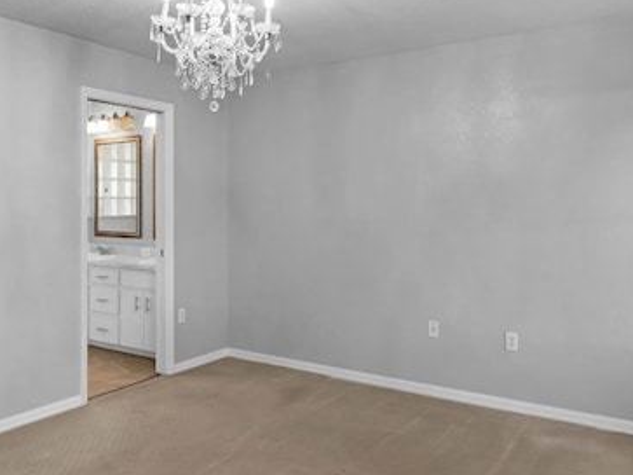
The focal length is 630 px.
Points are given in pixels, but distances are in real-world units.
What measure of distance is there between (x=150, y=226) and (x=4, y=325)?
2.33 metres

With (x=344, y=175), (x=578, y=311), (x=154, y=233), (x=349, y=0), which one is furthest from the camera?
(x=154, y=233)

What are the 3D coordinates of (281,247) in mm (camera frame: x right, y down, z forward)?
(-297, 76, 5203)

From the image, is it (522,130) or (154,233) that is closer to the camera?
(522,130)

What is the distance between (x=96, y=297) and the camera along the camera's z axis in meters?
5.66

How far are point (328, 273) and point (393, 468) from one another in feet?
6.43

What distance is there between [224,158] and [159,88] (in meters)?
0.92

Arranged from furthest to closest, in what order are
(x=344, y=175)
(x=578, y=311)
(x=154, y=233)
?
(x=154, y=233) > (x=344, y=175) > (x=578, y=311)

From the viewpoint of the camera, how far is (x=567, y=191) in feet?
13.3

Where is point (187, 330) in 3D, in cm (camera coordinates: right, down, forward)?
(-106, 76, 508)

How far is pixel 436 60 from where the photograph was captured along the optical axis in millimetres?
4440

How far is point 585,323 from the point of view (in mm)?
4059

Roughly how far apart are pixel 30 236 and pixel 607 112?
360 centimetres

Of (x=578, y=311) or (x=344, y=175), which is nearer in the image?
(x=578, y=311)

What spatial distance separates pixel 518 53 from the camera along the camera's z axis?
13.7 ft

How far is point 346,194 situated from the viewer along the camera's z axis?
488 centimetres

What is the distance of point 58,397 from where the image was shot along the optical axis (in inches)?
157

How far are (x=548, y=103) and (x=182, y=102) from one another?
2690mm

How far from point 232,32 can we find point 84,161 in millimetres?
1942

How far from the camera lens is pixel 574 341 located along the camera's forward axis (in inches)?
161

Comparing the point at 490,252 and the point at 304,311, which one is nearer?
the point at 490,252

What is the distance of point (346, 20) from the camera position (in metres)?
3.75

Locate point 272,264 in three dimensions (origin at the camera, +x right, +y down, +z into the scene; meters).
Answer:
(-0.37, 0.22, 5.25)
